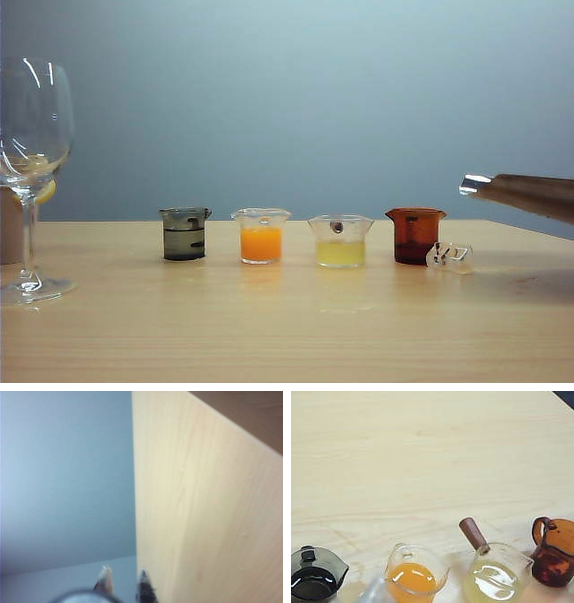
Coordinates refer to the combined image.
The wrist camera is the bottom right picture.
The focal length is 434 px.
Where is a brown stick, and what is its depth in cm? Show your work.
Pixel: (474, 532)
Endpoints: (464, 519), (483, 553)
Apparent size = √((483 - 464)² + (553 - 519)²) = 39 px
Actual size ≈ 4.7 cm
Depth = focal length × actual size / apparent size = 434 × 4.7 / 39 = 52.3 cm
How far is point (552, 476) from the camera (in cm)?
67.9
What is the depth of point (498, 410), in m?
0.812
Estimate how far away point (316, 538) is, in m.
0.516
